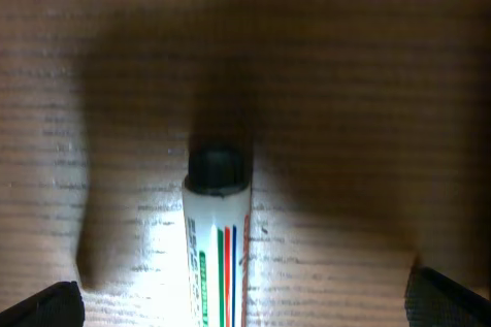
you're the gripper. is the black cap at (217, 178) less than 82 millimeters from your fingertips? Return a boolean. True
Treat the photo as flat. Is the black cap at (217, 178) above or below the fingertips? Above
